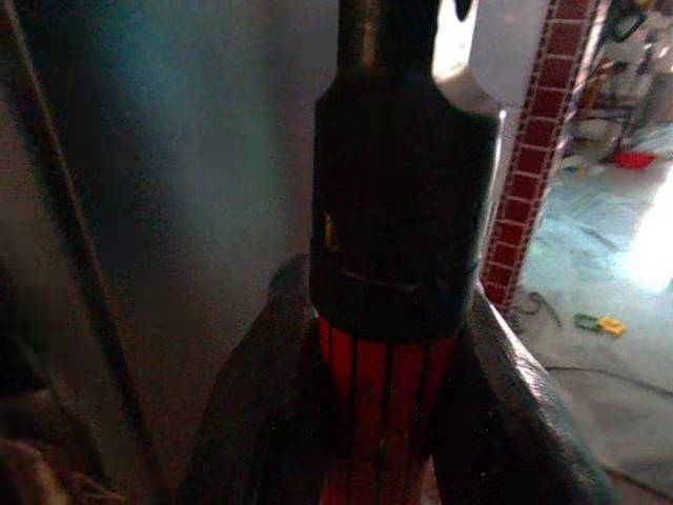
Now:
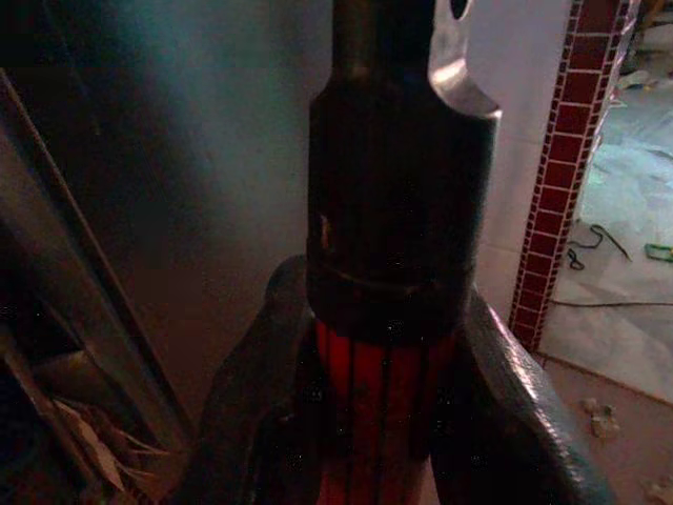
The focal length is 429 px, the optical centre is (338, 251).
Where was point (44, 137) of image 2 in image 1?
[81, 205]
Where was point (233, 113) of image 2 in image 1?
[236, 185]
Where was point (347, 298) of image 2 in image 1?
on the gripper
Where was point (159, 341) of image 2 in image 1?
[145, 387]
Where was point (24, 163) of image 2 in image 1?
[53, 223]
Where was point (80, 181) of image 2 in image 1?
[102, 242]
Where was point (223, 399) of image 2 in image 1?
on the gripper
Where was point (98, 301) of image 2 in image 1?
[92, 347]
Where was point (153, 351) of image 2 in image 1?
[138, 397]
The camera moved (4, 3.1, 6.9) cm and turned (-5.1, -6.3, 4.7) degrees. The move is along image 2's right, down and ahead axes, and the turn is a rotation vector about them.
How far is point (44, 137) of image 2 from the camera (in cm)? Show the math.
Same point in image 1: (81, 205)
Lens distortion: small
Corrected for the turn = (81, 205) rotated by (5.1, 6.3, -4.7) degrees = (135, 188)
Shift in x = 135 − 44 = 91 px
Pixels from centre = 135 − 338 = -203 px
Depth = (focal length × move right − pixels from centre × move ahead) / shift = (429 × 4 − (-203) × 6.9) / 91 = (1716 − (-1400.7)) / 91 = 3116.7 / 91 = 34.2 cm
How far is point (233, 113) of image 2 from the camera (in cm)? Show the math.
Same point in image 1: (236, 185)
Lens distortion: small
Corrected for the turn = (236, 185) rotated by (5.1, 6.3, -4.7) degrees = (277, 154)
Shift in x = 277 − 233 = 44 px
Pixels from centre = 277 − 338 = -61 px
Depth = (focal length × move right − pixels from centre × move ahead) / shift = (429 × 4 − (-61) × 6.9) / 44 = (1716 − (-420.9)) / 44 = 2136.9 / 44 = 48.6 cm
